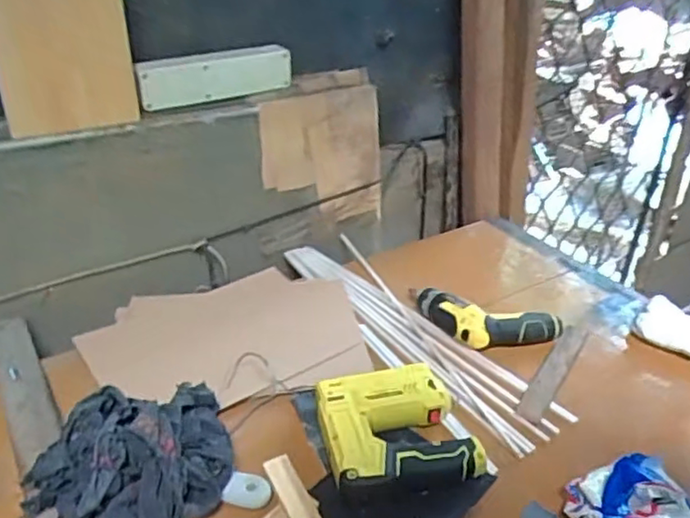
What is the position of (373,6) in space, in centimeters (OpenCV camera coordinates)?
(4.5, -40.2, 101.0)

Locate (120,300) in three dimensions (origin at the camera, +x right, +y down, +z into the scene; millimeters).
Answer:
(-310, 57, 873)

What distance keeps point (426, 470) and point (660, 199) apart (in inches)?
65.39

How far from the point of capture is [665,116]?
1.758 metres

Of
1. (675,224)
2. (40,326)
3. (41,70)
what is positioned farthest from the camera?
(675,224)

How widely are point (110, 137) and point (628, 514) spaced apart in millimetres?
725

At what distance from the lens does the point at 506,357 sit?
878 millimetres

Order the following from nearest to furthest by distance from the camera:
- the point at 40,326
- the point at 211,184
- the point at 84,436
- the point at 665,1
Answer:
1. the point at 84,436
2. the point at 40,326
3. the point at 211,184
4. the point at 665,1

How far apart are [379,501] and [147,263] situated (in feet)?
1.530

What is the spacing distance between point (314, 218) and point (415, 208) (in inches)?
10.65

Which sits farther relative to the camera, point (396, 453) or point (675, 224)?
point (675, 224)

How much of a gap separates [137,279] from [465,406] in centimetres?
47.4

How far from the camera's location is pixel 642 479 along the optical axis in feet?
2.068

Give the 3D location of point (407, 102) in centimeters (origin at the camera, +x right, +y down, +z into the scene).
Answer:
(11.4, -28.6, 115.4)

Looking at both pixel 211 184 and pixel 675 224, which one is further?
pixel 675 224

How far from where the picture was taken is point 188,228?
905 millimetres

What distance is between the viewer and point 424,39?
1087mm

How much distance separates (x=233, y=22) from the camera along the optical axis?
100.9 centimetres

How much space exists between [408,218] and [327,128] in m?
0.317

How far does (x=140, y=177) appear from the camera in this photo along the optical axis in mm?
851

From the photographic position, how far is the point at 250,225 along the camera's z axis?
0.958 meters

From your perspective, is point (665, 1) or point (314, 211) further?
point (665, 1)

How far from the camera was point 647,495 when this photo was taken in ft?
2.016
